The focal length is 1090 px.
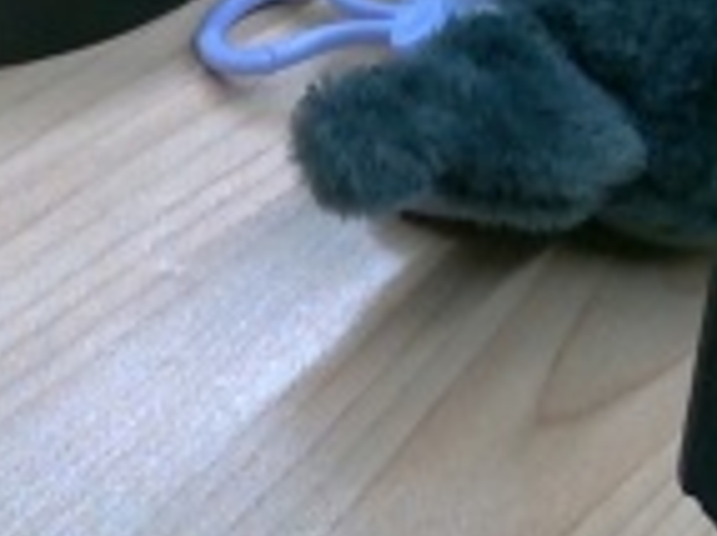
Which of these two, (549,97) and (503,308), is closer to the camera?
(549,97)

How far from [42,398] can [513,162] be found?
0.07 meters

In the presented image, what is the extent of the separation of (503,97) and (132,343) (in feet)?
0.20

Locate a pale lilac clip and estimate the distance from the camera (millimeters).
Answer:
(313, 22), 191 millimeters

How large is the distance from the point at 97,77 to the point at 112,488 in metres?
0.07

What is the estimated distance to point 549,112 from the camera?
0.439 feet

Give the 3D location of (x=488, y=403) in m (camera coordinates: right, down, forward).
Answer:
(0.017, 0.018, 0.150)

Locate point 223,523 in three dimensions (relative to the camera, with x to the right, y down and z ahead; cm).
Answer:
(-1.7, 3.2, 13.5)

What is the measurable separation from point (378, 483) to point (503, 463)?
0.66 inches

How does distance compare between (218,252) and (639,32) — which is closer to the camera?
(639,32)

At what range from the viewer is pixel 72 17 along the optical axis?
17.7cm

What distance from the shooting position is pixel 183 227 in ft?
0.53

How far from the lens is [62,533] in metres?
0.13

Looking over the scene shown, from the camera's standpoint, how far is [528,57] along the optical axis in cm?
13.9

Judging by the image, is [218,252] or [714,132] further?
[218,252]

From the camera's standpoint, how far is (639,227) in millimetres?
154

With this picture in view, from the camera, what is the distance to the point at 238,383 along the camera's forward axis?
14.7 centimetres

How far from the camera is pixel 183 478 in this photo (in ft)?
0.45
